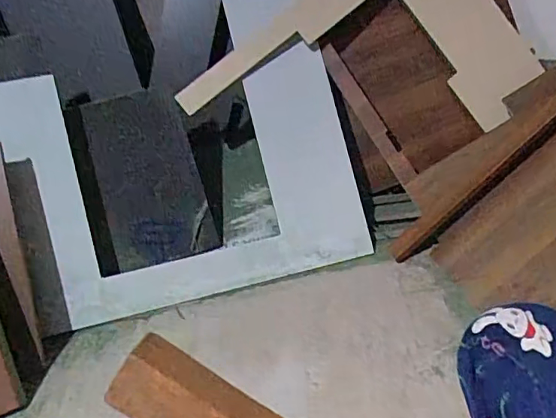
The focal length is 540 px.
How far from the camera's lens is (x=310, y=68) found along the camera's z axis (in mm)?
1228

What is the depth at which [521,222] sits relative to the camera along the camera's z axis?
42.39 inches

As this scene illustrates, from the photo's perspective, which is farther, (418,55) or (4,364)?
(418,55)

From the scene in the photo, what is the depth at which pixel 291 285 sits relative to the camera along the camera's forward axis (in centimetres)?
118.5

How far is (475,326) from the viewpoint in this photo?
502mm

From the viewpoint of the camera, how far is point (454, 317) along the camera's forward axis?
40.01 inches

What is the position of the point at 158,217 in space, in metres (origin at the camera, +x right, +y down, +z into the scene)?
(-0.263, 0.019, 1.188)

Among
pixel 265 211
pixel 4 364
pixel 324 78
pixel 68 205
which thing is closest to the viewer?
pixel 4 364

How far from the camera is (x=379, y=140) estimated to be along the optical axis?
1282 mm

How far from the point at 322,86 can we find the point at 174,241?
488 mm

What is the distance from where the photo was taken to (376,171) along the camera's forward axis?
1316 millimetres

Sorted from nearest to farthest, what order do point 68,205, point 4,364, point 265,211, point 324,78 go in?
point 4,364 → point 68,205 → point 324,78 → point 265,211

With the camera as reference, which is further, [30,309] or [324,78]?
[324,78]

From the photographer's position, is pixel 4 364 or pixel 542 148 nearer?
pixel 4 364

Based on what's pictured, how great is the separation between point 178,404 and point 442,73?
112.5 centimetres

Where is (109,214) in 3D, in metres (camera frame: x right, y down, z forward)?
(-0.357, 0.012, 1.144)

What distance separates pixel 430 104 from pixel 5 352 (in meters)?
1.10

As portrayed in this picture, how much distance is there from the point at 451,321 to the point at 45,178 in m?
0.82

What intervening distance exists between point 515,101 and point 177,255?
82.0 centimetres

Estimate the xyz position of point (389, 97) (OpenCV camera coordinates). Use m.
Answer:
(0.281, -0.281, 1.364)

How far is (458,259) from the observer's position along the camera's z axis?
1.14m

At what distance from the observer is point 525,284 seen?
986mm

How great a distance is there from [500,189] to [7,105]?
1.01 metres
